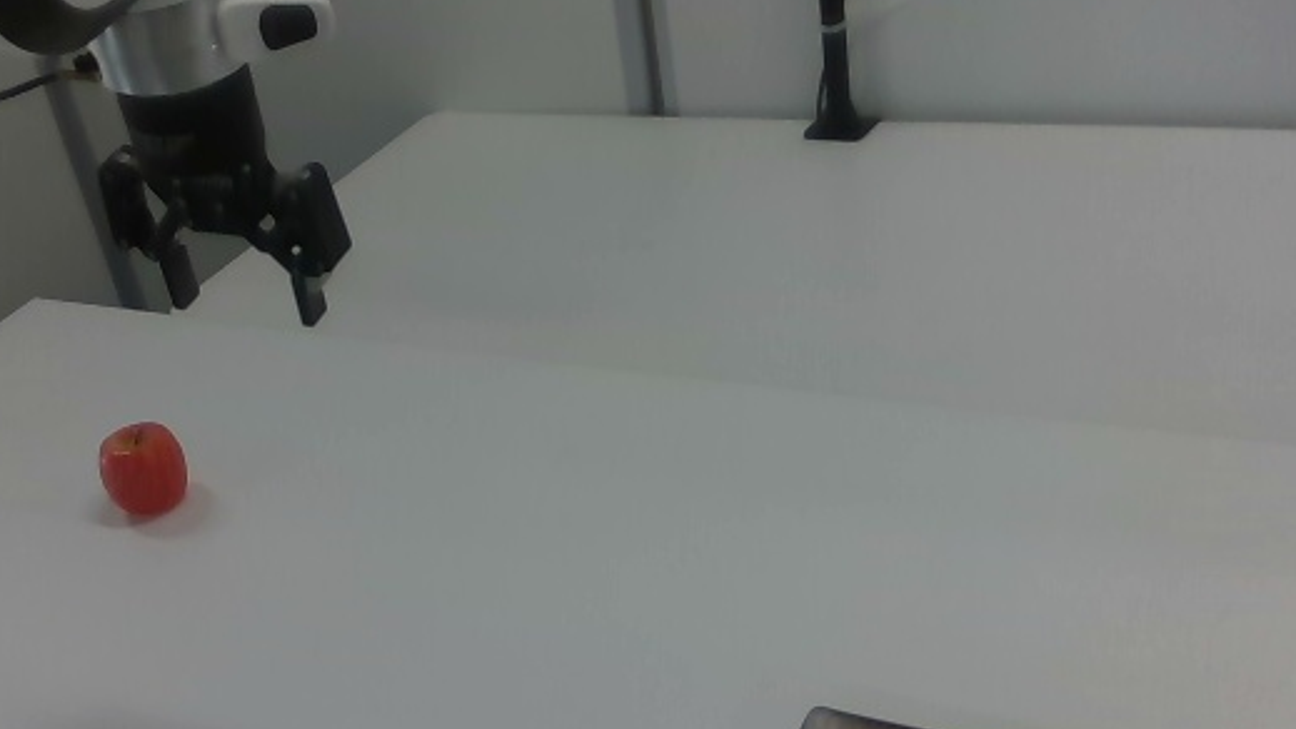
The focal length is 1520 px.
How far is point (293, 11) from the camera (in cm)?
82.4
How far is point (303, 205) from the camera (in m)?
0.87
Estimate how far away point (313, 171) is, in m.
0.87
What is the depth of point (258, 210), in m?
0.88
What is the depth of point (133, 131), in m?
0.85
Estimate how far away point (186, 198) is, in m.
0.89
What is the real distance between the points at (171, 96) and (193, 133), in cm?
2.3
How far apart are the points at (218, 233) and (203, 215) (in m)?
0.01
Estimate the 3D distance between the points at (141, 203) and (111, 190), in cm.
2.4
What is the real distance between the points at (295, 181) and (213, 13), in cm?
10.5
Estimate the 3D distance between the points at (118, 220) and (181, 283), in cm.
5.5
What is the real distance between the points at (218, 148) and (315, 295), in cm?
11.3
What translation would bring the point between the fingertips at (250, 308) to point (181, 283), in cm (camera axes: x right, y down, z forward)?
-4.4, -1.6, 0.2
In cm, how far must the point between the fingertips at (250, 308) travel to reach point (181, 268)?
5.1
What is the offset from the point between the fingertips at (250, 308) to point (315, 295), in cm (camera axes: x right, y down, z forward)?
4.6, -0.4, -3.7
